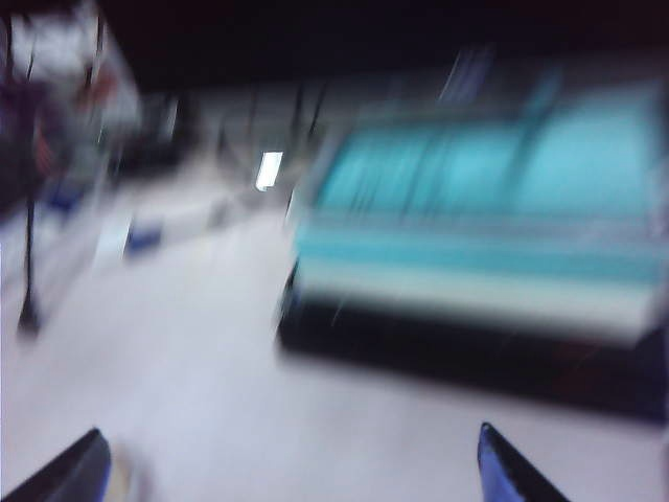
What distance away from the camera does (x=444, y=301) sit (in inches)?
13.89

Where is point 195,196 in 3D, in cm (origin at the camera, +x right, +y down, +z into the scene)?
(-19.4, -7.2, 63.9)

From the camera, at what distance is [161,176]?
2.264ft

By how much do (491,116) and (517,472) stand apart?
38.2 centimetres

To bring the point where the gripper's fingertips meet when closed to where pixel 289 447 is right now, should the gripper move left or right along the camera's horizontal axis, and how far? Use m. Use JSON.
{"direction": "left", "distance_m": 0.030}

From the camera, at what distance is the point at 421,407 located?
0.356 meters

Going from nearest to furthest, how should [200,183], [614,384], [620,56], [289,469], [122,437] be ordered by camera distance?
1. [620,56]
2. [614,384]
3. [289,469]
4. [122,437]
5. [200,183]

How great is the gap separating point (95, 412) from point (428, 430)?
0.940ft

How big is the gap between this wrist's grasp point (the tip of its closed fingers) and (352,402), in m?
0.288

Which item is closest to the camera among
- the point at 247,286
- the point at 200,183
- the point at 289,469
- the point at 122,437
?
the point at 289,469

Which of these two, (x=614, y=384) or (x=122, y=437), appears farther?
(x=122, y=437)

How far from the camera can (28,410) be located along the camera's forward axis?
1.424ft

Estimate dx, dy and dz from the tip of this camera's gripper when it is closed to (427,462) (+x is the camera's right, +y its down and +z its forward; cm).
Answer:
(6.8, 10.9, 23.1)

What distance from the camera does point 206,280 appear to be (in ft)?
1.676

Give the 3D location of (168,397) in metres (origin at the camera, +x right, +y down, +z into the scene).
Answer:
(-0.148, 0.128, 0.412)

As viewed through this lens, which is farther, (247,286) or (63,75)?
(63,75)

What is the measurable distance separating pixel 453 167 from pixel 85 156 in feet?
1.960

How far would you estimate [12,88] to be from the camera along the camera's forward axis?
65.7cm

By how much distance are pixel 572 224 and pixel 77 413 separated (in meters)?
0.428

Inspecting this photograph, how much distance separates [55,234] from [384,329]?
1.553ft

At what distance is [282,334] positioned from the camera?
39.8 centimetres

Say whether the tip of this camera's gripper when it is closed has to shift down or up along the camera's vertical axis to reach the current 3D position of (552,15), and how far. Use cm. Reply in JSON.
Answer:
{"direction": "up", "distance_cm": 16.6}

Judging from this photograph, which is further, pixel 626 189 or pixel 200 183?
pixel 200 183

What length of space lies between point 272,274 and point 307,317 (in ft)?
0.400

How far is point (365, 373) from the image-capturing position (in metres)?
0.386

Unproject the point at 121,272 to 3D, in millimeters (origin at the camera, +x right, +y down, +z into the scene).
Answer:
(-254, 27, 554)

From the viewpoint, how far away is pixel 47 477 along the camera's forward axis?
0.079m
